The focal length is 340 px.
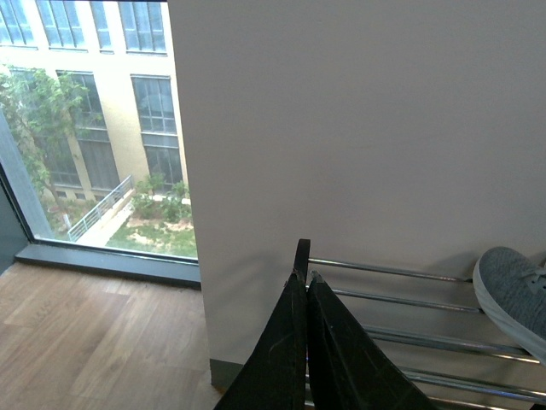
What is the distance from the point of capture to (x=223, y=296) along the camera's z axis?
0.672 meters

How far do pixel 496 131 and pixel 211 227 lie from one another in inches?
17.40

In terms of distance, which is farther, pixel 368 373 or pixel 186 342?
pixel 186 342

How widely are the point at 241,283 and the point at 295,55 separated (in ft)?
1.334

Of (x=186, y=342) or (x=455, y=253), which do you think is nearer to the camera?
(x=455, y=253)

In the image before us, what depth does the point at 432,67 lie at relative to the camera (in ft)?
1.341

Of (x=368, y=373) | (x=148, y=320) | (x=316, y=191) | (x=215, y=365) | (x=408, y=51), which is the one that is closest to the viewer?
(x=368, y=373)

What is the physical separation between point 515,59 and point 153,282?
1186 millimetres

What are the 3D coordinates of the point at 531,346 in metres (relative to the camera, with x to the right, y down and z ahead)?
(0.298, 0.157, 0.388)

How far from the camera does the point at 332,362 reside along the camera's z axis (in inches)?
2.72

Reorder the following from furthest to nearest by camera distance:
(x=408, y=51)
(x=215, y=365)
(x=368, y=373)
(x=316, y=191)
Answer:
(x=215, y=365)
(x=316, y=191)
(x=408, y=51)
(x=368, y=373)

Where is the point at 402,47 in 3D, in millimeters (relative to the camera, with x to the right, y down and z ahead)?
(154, -193, 401)

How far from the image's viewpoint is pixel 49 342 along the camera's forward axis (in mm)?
1006

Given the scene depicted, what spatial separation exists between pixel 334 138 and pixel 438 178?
0.522ft

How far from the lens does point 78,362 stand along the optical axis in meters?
0.943

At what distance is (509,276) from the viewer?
1.484 feet

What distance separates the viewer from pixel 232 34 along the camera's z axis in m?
0.419

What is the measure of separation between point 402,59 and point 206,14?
0.799ft

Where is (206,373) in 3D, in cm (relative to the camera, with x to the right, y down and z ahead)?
(-17.9, 43.8, 90.8)

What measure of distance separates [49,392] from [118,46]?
895mm

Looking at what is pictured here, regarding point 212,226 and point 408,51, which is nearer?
point 408,51

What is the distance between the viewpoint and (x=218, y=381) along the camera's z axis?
86.8 centimetres

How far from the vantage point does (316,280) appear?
88mm
